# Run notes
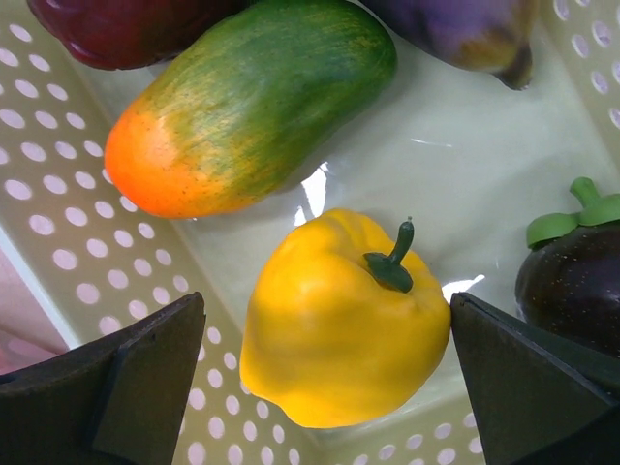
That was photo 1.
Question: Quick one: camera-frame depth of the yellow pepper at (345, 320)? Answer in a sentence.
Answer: It's about 130 mm away.

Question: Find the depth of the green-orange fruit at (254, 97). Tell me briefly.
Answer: Around 144 mm.

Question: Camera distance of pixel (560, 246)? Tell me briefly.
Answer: Looks like 139 mm.

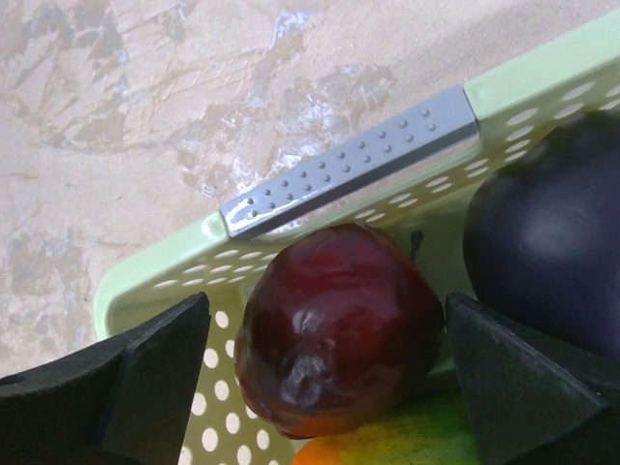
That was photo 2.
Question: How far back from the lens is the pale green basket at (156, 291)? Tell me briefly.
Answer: 161 mm from the camera.

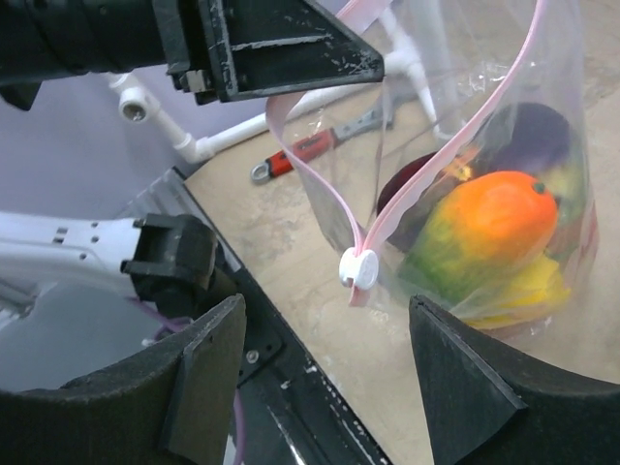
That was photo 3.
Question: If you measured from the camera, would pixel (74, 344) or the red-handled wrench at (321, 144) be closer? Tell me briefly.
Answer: Looks like the red-handled wrench at (321, 144).

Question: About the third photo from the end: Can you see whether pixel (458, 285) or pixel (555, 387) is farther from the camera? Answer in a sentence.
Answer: Pixel (458, 285) lies farther out.

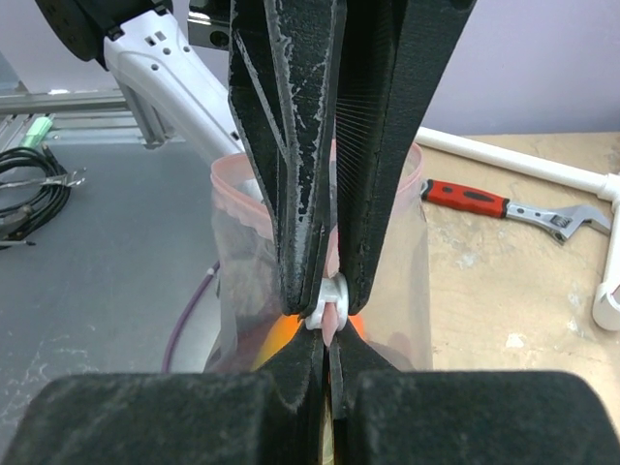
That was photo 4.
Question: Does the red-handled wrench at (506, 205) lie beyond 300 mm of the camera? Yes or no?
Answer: yes

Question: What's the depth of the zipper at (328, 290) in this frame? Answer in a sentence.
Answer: It's 105 mm away.

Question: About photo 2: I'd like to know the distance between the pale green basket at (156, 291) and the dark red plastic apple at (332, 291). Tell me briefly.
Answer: Best guess: 72 mm.

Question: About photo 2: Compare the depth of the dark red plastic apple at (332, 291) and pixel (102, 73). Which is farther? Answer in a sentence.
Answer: Pixel (102, 73) is more distant.

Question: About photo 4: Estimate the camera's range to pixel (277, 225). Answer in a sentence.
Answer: It's roughly 115 mm from the lens.

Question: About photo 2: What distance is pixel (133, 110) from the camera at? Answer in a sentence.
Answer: Its depth is about 255 mm.

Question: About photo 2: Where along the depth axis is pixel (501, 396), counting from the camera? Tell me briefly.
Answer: Depth: 97 mm.

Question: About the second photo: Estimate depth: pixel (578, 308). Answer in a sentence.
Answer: It's about 108 mm away.

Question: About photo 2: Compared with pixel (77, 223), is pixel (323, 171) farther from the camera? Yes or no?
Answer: no

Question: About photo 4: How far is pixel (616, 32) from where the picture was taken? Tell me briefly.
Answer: About 531 mm.

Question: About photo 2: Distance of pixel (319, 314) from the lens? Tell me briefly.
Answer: About 129 mm.

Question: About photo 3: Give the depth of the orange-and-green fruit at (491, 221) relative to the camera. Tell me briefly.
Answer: 214 mm or so.

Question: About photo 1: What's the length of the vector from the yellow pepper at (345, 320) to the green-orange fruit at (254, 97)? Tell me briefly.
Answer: approx 80 mm

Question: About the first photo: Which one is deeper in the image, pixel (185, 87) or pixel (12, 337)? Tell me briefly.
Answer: Pixel (12, 337), I'd say.

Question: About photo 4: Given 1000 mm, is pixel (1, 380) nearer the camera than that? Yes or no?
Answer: yes

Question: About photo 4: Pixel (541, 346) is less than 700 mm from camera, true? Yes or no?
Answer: yes

